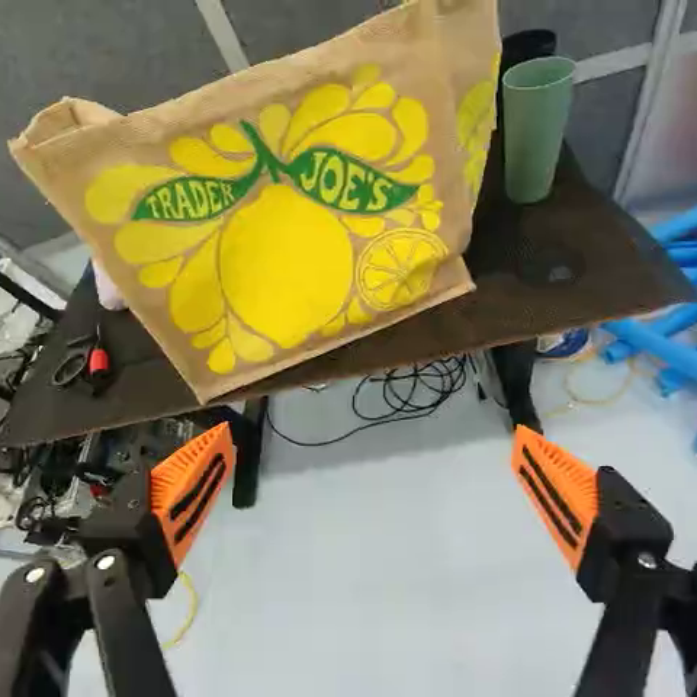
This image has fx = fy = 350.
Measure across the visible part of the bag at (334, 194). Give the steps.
Actual size ≈ 38.6 cm
Edge pixels: (98, 259), (463, 159)
Size in the image = √((463 − 98)² + (259 − 159)²) = 378 px
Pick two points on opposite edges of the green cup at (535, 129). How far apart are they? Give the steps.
Actual size ≈ 8.1 cm
Edge pixels: (504, 129), (564, 129)
Size in the image = 564 − 504 = 60 px
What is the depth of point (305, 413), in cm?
121.0
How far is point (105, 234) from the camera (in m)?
0.34
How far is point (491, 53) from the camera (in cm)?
32.6
